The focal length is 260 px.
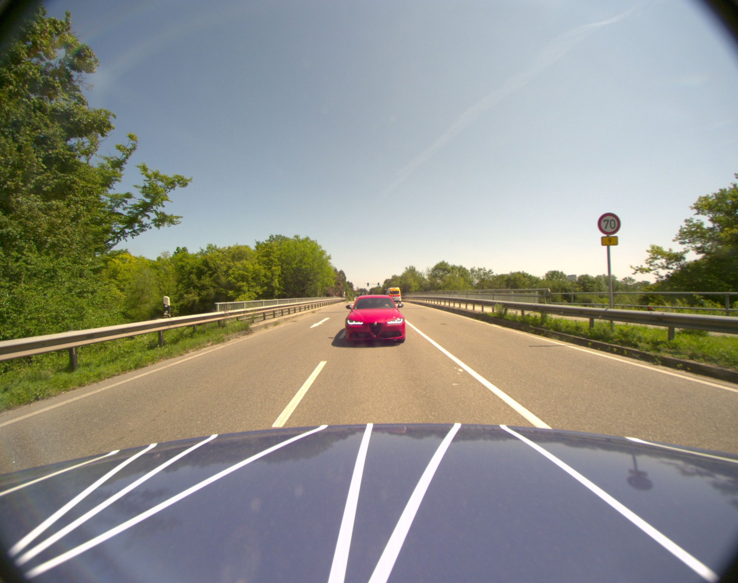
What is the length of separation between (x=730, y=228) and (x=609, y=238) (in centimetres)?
1839

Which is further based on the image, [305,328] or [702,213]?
[702,213]

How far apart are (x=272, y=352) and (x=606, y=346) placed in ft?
28.8

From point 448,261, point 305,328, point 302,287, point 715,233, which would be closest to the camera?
point 305,328

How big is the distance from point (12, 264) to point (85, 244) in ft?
5.96

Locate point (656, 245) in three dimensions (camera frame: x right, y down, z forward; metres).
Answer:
(20.63, -3.53, 18.71)

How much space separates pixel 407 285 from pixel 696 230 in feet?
154

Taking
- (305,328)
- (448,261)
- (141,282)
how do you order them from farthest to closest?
(448,261), (141,282), (305,328)

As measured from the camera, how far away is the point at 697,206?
61.8ft

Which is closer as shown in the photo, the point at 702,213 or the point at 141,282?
the point at 702,213

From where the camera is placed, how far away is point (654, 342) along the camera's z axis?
6.11 metres

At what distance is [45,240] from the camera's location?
6.95 meters

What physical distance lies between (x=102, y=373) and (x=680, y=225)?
3562cm

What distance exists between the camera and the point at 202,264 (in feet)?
154

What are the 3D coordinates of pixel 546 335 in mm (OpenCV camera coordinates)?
(5614, 1311, 8272)

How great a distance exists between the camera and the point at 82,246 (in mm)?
8178

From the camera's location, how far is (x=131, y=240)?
13.9m

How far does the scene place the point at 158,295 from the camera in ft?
144

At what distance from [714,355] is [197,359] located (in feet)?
37.5

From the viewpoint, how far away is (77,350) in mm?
4786

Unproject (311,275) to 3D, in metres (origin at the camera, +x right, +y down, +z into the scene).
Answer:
(-13.13, -4.31, 58.27)

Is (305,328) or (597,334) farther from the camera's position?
(305,328)

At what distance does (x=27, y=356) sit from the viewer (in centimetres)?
411
